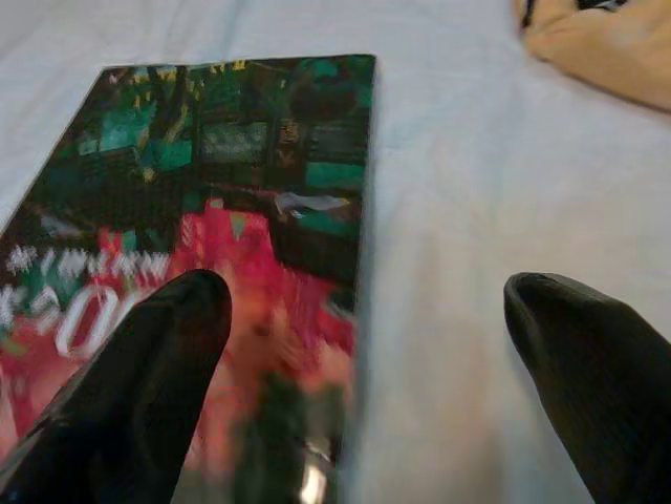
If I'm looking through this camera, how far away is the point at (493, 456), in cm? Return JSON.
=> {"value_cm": 10.9}
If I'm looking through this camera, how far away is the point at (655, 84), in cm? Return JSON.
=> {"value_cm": 16.1}
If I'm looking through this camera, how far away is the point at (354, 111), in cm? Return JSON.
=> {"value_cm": 17.5}
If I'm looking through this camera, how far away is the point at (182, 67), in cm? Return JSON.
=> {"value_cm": 20.7}
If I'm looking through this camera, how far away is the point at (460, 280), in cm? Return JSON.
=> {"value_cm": 13.7}
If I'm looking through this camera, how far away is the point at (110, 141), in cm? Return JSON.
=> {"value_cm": 18.5}
